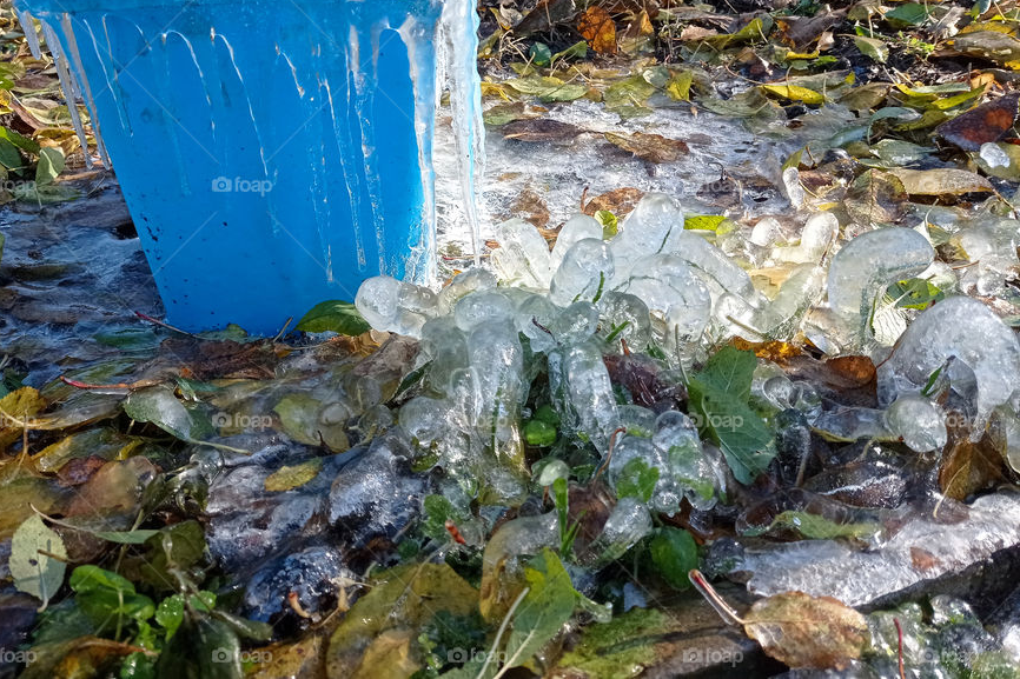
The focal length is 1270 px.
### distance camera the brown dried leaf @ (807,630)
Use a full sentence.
The distance from the camera to the brown dried leaf @ (807,630) is 58.3 centimeters.

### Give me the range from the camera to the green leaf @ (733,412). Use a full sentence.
The camera sees the green leaf @ (733,412) at a depth of 65.7 centimeters.

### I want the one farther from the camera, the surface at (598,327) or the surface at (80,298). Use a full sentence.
Between the surface at (80,298) and the surface at (598,327), the one that lies farther from the camera is the surface at (80,298).

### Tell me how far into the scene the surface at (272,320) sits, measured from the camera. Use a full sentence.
The surface at (272,320) appears at a camera distance of 82.2 centimeters.

